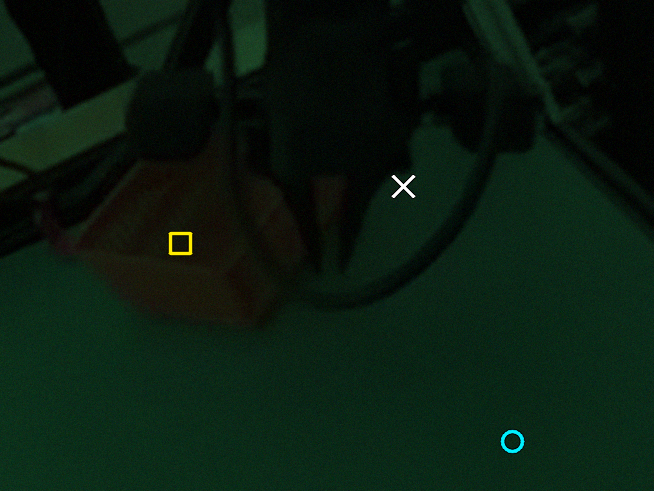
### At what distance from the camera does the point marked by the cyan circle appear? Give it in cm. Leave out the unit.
45.6

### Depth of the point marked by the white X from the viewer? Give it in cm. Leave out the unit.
62.0

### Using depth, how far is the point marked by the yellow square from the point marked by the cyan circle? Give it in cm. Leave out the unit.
22.2

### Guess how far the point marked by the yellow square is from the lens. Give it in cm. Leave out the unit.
57.8

